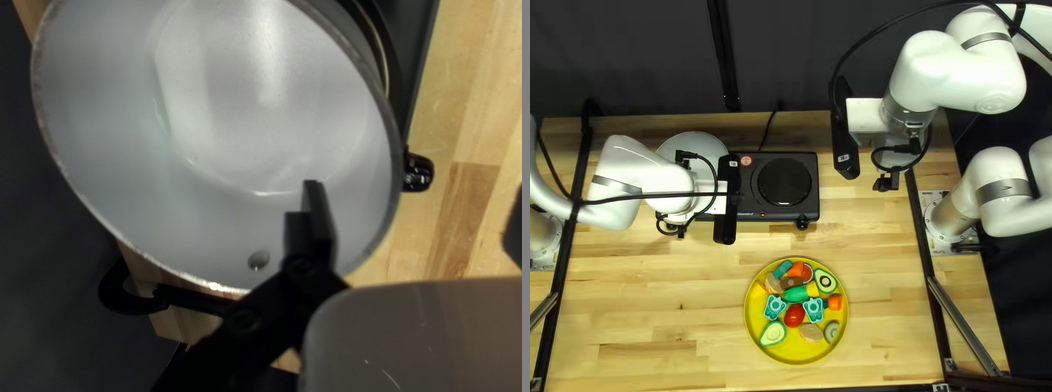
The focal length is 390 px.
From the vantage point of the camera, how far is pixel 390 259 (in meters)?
0.404

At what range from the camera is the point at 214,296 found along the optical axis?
551 millimetres

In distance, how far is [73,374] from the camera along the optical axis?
1.996 feet

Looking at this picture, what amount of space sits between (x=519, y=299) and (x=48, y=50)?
7.86 inches

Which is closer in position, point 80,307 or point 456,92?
point 456,92

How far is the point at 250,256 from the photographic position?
0.853 ft

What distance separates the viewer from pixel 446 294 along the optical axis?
0.075 metres

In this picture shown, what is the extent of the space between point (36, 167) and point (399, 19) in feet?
1.520

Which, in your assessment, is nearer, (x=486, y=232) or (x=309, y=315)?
(x=309, y=315)

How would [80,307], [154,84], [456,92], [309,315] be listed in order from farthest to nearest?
1. [80,307]
2. [456,92]
3. [154,84]
4. [309,315]

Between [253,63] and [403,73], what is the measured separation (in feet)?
0.297

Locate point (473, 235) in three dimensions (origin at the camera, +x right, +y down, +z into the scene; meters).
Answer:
(0.194, 0.036, 0.353)

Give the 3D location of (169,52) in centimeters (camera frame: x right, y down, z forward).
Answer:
(-5.7, -9.0, 24.3)

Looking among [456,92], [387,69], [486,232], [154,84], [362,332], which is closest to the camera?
[362,332]

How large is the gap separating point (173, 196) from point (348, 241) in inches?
5.19

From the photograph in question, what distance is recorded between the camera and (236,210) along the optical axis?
285mm

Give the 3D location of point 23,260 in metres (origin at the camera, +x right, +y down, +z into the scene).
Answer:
(-0.307, 0.084, 0.496)

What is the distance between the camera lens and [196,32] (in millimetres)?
231

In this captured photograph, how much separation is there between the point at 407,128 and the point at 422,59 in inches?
1.96

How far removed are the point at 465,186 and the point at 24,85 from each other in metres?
0.492

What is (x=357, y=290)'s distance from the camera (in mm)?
78

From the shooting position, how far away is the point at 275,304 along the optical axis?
10.0 centimetres

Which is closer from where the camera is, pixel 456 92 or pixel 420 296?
pixel 420 296
